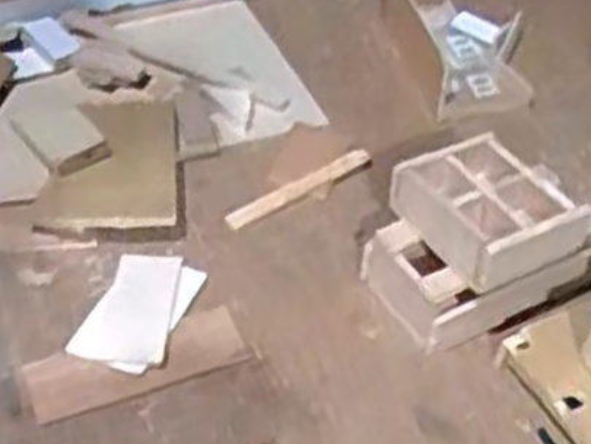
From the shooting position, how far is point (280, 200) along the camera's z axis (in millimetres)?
971

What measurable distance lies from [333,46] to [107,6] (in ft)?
0.877

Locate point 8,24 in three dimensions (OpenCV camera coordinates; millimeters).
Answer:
(-317, -219, 1112)

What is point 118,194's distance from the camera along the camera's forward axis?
90.9 cm

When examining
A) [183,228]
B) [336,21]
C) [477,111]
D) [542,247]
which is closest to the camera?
[542,247]

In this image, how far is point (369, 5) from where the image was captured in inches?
45.89

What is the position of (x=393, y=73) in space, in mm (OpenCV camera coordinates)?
(103, -156, 1086)

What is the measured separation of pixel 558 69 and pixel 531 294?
34.9 cm

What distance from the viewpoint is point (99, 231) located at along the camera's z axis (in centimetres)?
90.4

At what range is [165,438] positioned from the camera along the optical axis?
0.775 m

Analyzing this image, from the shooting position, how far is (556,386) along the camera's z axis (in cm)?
78.6

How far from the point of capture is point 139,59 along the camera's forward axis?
109.6 centimetres

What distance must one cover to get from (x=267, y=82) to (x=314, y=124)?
0.083 meters

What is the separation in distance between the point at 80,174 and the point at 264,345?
24.0 centimetres

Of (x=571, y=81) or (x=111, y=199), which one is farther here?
(x=571, y=81)

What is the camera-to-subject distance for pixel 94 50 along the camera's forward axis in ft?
3.606

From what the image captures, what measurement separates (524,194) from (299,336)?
0.217 metres

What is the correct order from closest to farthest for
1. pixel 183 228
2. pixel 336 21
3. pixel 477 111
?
pixel 183 228, pixel 477 111, pixel 336 21

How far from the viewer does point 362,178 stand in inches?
39.21

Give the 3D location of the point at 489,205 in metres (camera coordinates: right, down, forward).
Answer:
(0.155, -0.014, 0.832)

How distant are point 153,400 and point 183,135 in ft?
0.964

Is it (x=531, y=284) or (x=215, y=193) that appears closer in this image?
(x=531, y=284)

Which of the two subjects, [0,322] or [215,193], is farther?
[215,193]
